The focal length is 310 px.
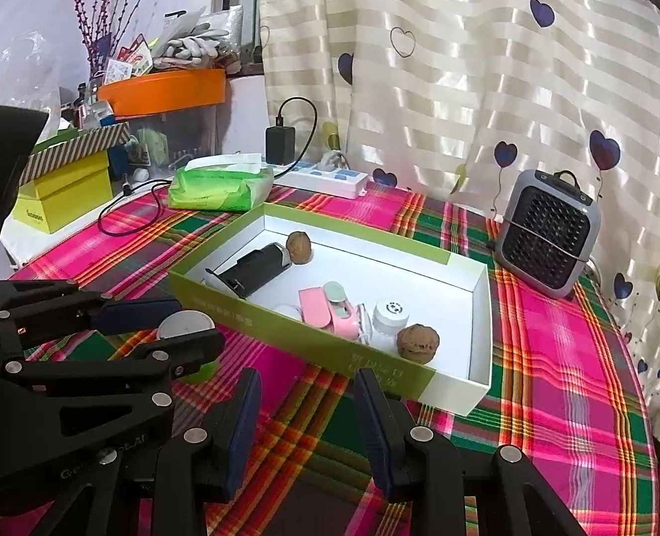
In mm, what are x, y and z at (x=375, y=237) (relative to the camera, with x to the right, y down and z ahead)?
(45, -30, 300)

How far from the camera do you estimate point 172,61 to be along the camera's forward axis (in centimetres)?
39.7

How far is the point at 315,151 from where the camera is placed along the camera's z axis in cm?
56.2

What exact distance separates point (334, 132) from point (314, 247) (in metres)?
0.307

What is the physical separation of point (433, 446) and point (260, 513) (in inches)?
4.26

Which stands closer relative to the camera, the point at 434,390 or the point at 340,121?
the point at 434,390

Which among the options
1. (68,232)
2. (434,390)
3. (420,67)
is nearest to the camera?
(434,390)

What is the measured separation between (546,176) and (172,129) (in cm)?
61.3

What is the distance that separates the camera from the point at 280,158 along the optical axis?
50.0cm

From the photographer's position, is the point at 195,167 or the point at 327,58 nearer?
the point at 195,167

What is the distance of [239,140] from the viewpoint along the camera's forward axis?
63.4 centimetres

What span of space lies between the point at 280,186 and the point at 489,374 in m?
0.425

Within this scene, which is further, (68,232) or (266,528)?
(68,232)

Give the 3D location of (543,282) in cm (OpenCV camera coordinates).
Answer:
(25.6, 1.0, 30.1)

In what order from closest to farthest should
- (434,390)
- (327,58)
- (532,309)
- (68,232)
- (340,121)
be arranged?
(434,390), (532,309), (68,232), (327,58), (340,121)

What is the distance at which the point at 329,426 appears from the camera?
0.163m

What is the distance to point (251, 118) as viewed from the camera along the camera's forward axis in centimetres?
59.5

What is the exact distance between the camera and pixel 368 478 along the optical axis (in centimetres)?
13.7

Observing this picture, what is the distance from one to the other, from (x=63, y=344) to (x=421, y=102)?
1.846ft

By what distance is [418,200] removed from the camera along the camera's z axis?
1.662 feet

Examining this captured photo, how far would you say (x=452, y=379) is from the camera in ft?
0.528

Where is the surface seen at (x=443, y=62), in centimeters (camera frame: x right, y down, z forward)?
(18.8, -33.6, 39.0)

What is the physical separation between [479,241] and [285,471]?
0.391 m
